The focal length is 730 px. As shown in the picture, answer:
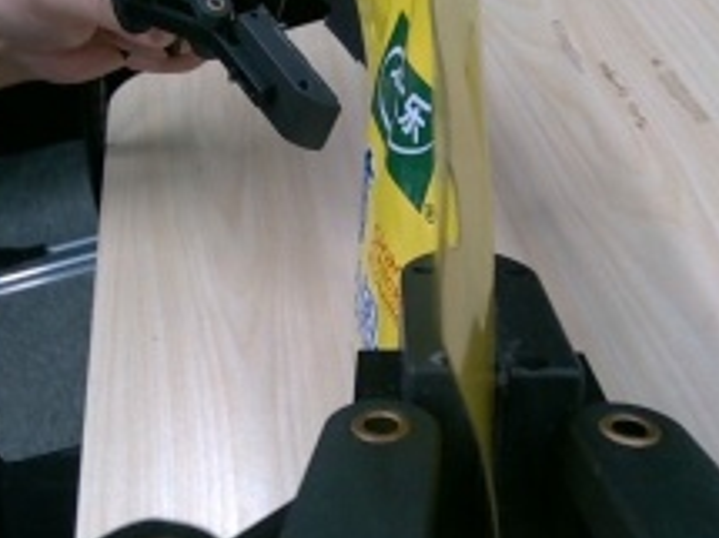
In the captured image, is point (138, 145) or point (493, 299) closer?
point (493, 299)

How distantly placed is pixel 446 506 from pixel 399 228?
0.05 meters

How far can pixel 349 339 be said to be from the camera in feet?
0.96

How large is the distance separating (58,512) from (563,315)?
0.898 ft

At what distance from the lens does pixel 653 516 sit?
58 mm

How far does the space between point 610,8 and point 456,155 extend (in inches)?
13.60

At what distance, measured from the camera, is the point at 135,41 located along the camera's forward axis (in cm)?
29.7

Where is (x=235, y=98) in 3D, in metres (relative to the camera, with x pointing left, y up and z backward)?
(0.069, 0.096, -0.410)

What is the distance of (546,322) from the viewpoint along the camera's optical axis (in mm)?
86

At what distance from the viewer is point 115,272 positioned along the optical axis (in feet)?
1.14

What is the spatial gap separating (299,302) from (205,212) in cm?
8.2

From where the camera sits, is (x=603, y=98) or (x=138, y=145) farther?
(x=138, y=145)

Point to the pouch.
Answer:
(419, 105)

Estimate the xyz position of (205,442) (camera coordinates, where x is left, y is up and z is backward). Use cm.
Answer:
(5.8, -6.6, -28.0)

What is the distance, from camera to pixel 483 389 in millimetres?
80

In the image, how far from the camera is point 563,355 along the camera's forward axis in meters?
0.08

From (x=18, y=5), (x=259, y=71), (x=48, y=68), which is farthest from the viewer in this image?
(x=48, y=68)

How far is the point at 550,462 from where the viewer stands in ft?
0.25
